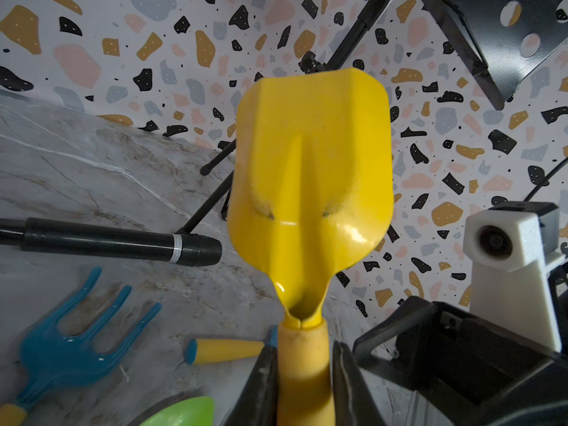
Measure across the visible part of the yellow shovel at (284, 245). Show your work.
True span ~ 4.5 cm
Edges: (233, 244), (373, 248)
Span in the image = sqrt((373 - 233)**2 + (248 - 244)**2) = 140 px
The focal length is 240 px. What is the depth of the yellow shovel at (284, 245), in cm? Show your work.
Distance = focal length * true span / span in the image = 240 * 4.5 / 140 = 7.7 cm
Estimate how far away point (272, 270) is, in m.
0.073
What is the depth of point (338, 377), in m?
0.075
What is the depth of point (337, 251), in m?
0.071
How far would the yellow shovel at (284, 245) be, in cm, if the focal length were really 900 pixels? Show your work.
Distance = focal length * true span / span in the image = 900 * 4.5 / 140 = 28.9 cm
